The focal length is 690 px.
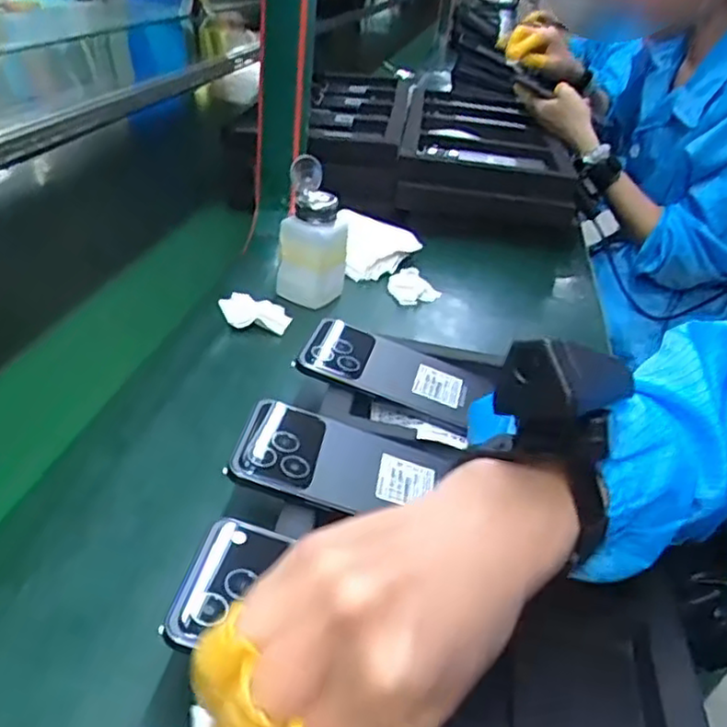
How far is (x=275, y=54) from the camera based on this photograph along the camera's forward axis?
65.9 centimetres

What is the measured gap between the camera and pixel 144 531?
1.341 feet

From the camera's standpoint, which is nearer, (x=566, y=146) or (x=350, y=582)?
(x=350, y=582)

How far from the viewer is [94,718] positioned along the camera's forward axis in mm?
305

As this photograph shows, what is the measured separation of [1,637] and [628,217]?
987mm

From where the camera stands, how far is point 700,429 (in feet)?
1.06

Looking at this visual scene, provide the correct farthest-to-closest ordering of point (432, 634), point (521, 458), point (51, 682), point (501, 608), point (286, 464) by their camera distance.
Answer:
point (286, 464) → point (51, 682) → point (521, 458) → point (501, 608) → point (432, 634)

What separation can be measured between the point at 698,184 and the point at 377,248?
413 millimetres

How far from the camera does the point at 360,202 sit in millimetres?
863

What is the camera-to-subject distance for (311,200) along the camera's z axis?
0.64 m

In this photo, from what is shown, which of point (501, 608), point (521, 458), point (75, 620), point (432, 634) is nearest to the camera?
point (432, 634)

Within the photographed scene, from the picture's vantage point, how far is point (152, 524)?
414 mm

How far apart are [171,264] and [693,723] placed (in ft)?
1.94

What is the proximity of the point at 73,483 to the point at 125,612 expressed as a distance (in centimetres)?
11.9

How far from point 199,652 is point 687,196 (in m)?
0.84

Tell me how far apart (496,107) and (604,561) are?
0.93 meters

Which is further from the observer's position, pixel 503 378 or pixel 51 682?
pixel 51 682

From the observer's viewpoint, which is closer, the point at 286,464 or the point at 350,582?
the point at 350,582

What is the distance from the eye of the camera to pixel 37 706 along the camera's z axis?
12.21 inches

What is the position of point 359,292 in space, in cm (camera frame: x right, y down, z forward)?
(-0.4, -7.2, 70.3)

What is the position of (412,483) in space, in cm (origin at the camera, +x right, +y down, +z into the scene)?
(3.0, 7.4, 43.0)

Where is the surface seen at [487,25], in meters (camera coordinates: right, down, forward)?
(0.404, -1.104, 2.270)

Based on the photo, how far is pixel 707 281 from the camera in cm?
96.1
